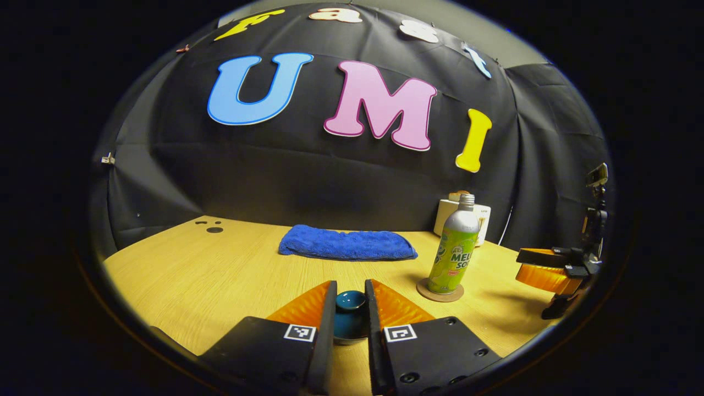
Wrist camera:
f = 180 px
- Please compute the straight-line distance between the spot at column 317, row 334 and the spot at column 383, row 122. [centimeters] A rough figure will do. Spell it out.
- Sixty centimetres.
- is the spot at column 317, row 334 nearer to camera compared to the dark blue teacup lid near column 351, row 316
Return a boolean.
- True
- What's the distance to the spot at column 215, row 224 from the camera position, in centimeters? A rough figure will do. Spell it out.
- Forty-six centimetres.
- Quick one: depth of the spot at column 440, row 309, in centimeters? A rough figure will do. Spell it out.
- Twenty centimetres.
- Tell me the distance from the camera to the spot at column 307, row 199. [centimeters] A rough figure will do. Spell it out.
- Fifty-six centimetres.
